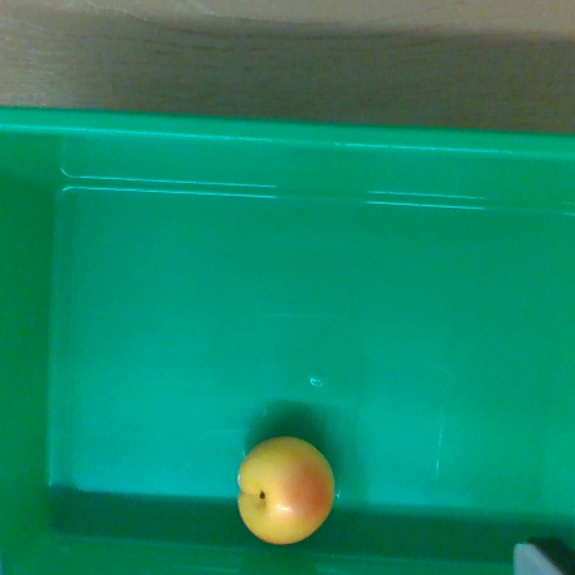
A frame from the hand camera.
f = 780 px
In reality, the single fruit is 5.7 centimeters wide.
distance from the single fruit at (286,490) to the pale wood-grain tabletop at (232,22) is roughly 28.5 centimeters
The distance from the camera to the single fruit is 46.0 centimeters.
